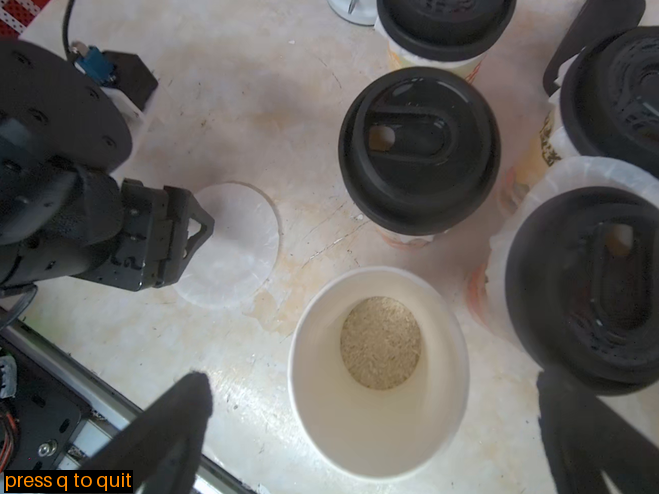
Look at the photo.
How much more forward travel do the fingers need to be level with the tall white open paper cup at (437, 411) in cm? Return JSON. {"estimate_cm": 5.4}
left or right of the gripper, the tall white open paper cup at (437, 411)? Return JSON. {"estimate": "right"}
